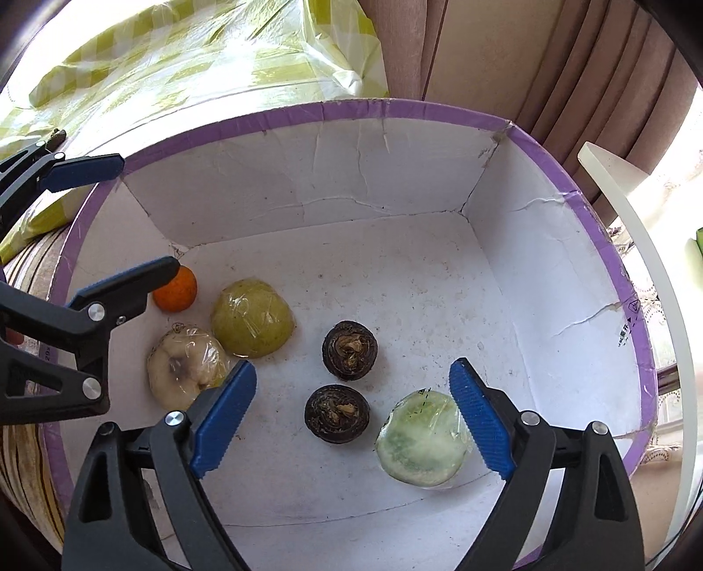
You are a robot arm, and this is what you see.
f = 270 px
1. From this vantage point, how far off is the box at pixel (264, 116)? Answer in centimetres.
13
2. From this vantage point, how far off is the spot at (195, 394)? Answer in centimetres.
14
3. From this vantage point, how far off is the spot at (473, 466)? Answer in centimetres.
16
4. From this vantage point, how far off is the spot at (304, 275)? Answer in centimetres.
22
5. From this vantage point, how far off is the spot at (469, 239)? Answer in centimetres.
24
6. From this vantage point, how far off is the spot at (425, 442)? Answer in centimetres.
14
